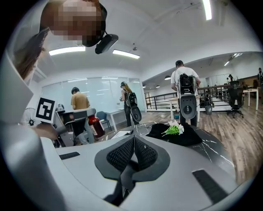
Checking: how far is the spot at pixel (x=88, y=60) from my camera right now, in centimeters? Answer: 225 centimeters.
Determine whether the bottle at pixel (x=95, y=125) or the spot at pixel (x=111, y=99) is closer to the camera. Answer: The bottle at pixel (x=95, y=125).
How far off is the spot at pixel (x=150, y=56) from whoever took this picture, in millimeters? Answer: 3168 millimeters.
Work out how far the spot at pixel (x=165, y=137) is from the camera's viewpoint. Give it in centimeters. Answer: 36 centimeters.
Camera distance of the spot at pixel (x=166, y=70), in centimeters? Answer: 278 centimeters.
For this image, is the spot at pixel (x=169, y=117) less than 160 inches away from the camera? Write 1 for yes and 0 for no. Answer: 1
